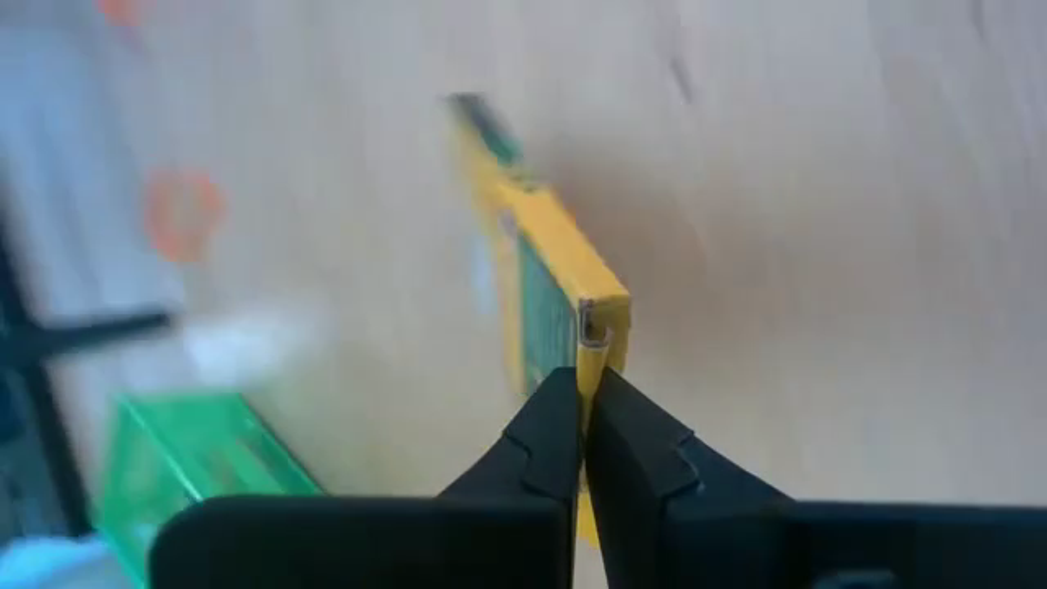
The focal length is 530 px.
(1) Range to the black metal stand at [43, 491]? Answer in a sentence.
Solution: Measured from the camera, the black metal stand at [43, 491] is 45.0 cm away.
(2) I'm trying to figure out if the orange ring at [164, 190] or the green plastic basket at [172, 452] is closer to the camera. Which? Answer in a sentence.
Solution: Looking at the orange ring at [164, 190] and the green plastic basket at [172, 452], the camera sits closer to the green plastic basket.
